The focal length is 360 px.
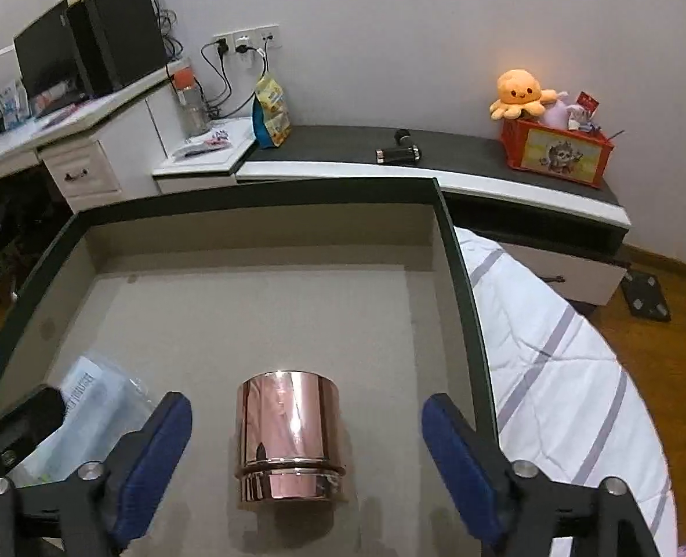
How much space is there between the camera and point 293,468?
4.53 inches

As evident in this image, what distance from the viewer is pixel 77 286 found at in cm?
23.3

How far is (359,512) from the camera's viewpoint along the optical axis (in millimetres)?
137

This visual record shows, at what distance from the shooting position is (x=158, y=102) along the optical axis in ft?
3.19

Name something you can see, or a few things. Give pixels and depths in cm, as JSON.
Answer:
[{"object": "copper metal cup", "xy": [290, 436], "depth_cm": 12.2}, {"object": "dark-rimmed grey tray", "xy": [463, 278], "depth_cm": 16.2}]

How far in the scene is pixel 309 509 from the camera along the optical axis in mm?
138

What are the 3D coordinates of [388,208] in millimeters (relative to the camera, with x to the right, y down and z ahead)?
(31, -47, 234)

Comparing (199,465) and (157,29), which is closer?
(199,465)

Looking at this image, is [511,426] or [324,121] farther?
[324,121]

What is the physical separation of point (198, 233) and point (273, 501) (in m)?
0.20

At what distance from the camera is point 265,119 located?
3.361 feet

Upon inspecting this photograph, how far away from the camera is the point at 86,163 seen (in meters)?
0.81

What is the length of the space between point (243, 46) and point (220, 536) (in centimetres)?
129.6

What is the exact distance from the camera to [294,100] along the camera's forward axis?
45.26 inches

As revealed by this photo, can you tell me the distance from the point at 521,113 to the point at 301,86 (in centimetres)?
71.9

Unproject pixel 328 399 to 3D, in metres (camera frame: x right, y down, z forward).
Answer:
(-0.005, 0.050, 0.143)

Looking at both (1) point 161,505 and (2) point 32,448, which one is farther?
(1) point 161,505

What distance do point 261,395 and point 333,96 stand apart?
3.909 ft
